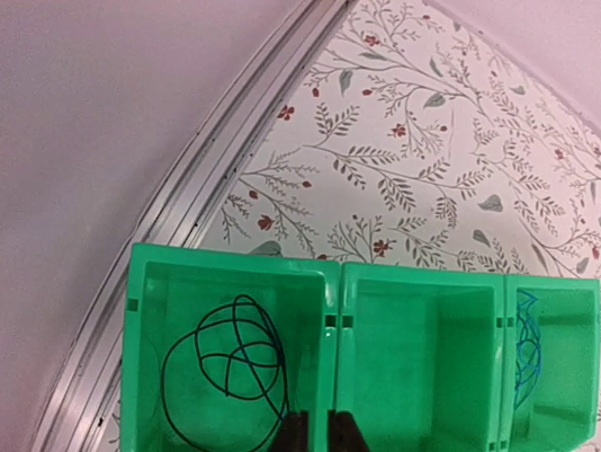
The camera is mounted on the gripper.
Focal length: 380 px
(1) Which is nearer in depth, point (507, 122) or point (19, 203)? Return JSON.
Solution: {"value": "point (19, 203)"}
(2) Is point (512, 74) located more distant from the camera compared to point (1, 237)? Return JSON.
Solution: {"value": true}
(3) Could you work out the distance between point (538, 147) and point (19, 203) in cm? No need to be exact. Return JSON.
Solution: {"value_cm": 48}
